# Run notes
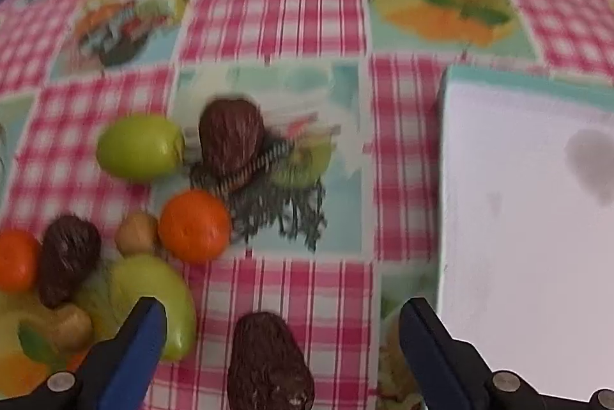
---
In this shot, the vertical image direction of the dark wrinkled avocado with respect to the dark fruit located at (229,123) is down.
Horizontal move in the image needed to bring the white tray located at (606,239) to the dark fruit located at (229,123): left.
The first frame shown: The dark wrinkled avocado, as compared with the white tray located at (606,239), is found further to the left in the image.
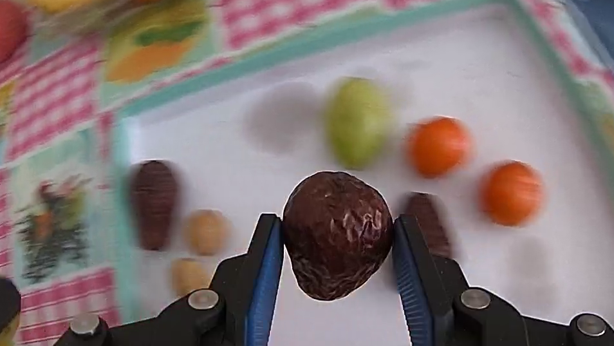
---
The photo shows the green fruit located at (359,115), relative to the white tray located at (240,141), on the right.
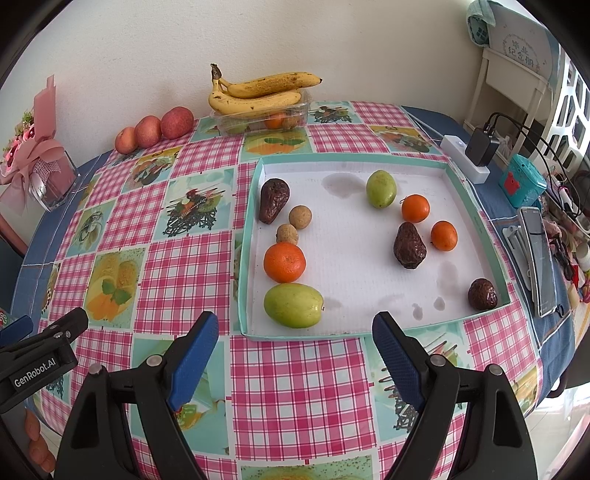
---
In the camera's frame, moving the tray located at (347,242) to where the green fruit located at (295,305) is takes 57 mm to the left, 55 mm down and 63 mm back.
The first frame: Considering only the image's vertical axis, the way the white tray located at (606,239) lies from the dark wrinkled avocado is up.
